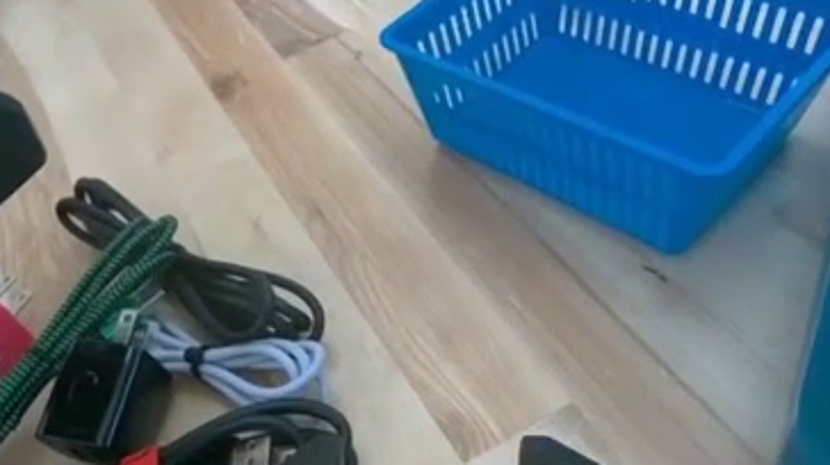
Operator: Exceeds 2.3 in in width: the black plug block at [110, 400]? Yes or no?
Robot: No.
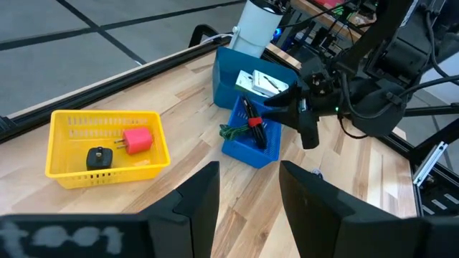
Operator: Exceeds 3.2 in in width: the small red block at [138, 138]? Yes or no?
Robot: No.
